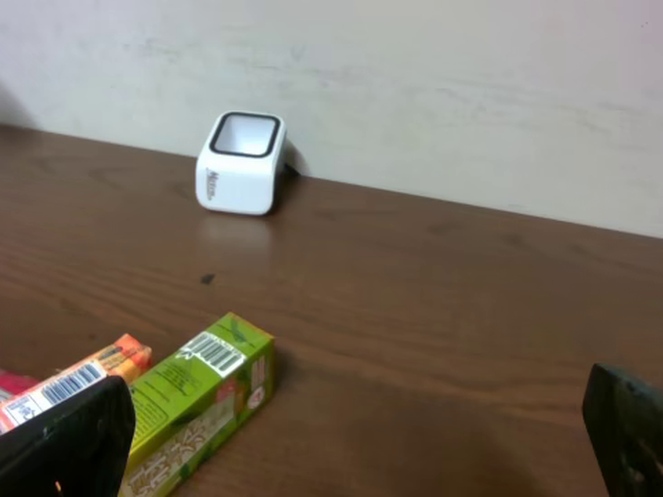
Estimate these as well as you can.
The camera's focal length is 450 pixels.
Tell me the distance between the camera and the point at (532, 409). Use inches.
12.1 in.
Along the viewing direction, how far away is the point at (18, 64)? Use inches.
24.9 in.
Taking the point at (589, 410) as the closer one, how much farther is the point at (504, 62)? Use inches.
15.6 in.
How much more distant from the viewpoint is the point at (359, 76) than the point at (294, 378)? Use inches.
8.6 in.
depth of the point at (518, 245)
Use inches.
20.1 in.
